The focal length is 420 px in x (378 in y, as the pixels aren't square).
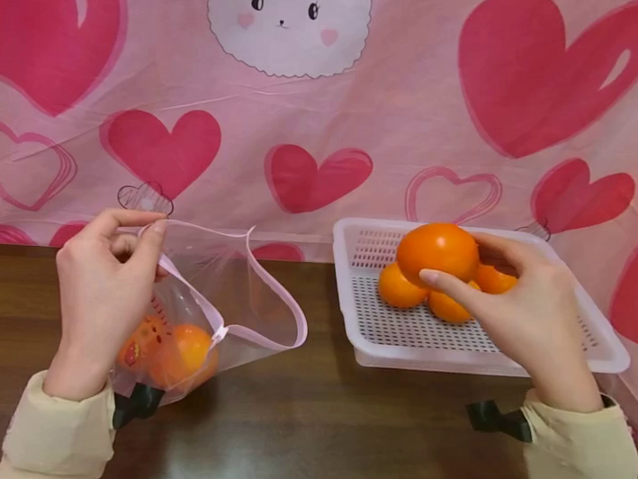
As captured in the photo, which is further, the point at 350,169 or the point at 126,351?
the point at 350,169

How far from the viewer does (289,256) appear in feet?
2.269

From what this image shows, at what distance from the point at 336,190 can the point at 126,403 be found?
418mm

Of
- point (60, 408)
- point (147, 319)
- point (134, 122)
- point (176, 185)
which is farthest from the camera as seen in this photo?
point (176, 185)

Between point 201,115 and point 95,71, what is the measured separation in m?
0.132

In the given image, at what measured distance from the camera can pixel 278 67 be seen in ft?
1.569

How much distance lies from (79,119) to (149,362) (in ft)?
1.112

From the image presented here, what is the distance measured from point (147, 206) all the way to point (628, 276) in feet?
2.230

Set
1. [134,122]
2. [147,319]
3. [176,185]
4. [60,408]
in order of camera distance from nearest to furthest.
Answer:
[60,408]
[147,319]
[134,122]
[176,185]

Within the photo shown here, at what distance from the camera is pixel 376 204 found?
65.6cm

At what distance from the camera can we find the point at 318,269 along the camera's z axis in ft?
2.387

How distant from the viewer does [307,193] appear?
61.2cm

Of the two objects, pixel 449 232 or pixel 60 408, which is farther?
pixel 449 232

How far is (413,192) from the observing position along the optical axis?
647 mm

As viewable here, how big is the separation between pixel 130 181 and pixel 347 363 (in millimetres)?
423

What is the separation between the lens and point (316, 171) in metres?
0.586

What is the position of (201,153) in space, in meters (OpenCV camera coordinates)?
(-0.161, -0.131, 0.556)

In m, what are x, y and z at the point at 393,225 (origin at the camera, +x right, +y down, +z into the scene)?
(0.118, -0.026, 0.690)

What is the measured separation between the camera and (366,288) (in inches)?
27.09

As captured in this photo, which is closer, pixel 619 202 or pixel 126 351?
pixel 126 351

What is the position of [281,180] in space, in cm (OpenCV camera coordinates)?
(-5.3, -9.4, 58.7)

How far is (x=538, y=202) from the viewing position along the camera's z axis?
2.267 feet

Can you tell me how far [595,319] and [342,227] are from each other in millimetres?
355
